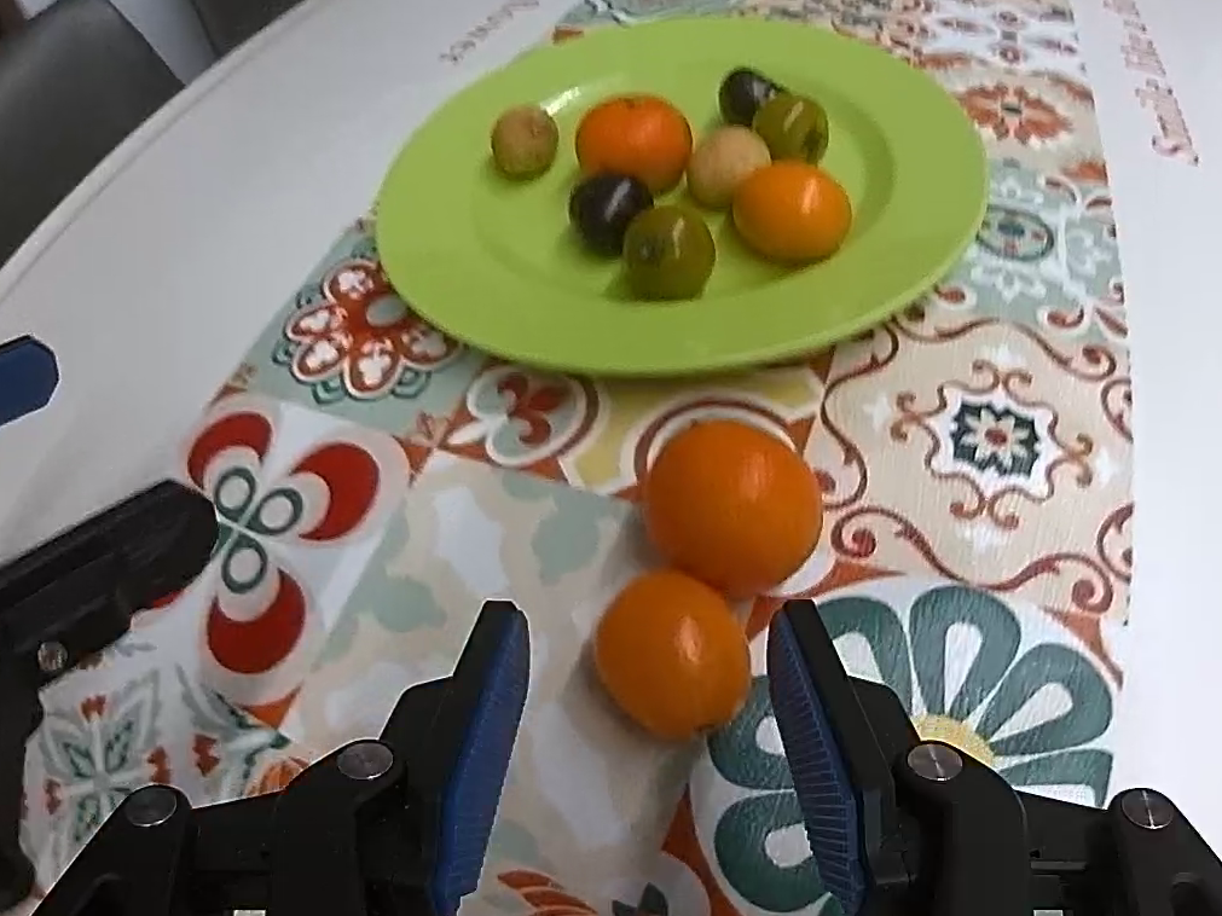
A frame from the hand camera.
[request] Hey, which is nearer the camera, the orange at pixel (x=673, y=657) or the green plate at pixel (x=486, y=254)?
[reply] The orange
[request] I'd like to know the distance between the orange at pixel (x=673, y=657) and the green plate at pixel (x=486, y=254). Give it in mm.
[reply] 157 millimetres
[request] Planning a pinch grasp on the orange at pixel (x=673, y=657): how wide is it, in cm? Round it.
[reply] 3 centimetres
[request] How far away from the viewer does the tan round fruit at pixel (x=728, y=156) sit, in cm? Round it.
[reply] 23 centimetres
